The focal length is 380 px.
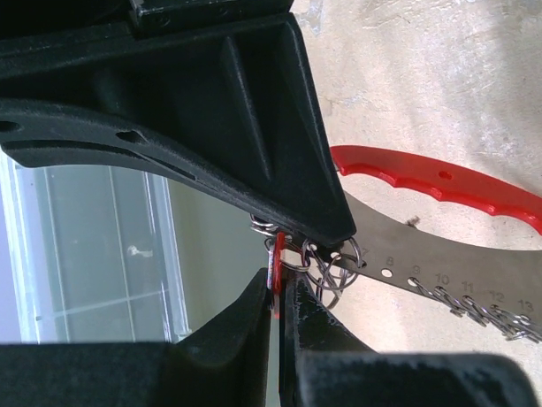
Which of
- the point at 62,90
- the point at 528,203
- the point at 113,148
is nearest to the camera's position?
the point at 62,90

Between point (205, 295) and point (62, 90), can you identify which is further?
point (205, 295)

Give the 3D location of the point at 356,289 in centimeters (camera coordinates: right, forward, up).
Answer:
(6.8, 29.4, -6.8)

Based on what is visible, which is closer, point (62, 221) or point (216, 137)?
point (216, 137)

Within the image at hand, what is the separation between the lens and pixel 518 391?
30 millimetres

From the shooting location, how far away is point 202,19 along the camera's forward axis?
0.378ft

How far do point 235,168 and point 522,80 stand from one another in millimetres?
153

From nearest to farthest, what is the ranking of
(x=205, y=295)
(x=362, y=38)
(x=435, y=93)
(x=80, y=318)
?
1. (x=435, y=93)
2. (x=362, y=38)
3. (x=80, y=318)
4. (x=205, y=295)

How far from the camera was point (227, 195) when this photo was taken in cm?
13.2

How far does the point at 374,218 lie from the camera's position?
0.159 m

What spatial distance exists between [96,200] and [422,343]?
26.5cm

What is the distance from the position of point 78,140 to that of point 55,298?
8.46 inches

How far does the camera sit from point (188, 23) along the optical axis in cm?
11.5

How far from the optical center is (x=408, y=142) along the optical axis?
0.784 feet

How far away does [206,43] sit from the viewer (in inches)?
4.68

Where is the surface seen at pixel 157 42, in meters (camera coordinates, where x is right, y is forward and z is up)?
(-0.032, 0.113, 0.047)

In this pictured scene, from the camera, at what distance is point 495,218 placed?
0.638 ft

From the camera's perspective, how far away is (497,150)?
7.50 inches

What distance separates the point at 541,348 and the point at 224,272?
0.805ft

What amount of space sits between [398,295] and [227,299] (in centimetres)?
15.7

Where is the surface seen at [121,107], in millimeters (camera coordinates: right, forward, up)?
(-42, 112, 27)

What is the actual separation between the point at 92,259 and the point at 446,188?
0.263 m

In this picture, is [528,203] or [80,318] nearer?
[528,203]
